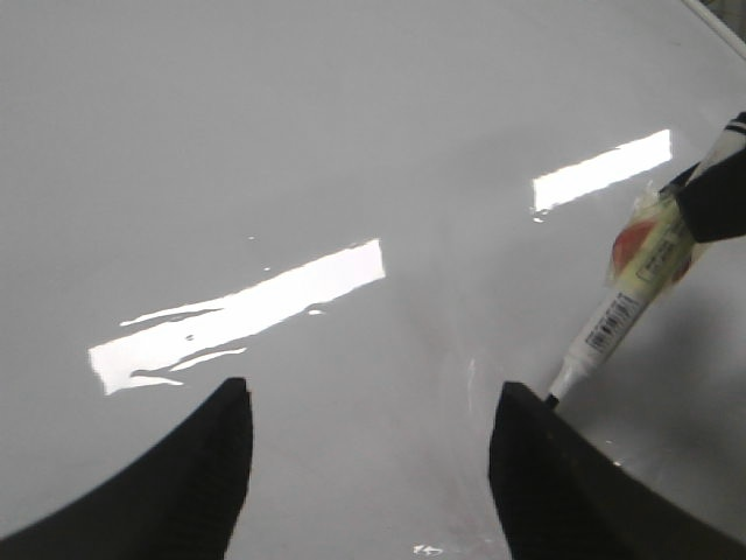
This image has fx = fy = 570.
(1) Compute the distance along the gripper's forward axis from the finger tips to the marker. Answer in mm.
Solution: 103 millimeters.
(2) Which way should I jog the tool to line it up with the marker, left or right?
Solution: Right.
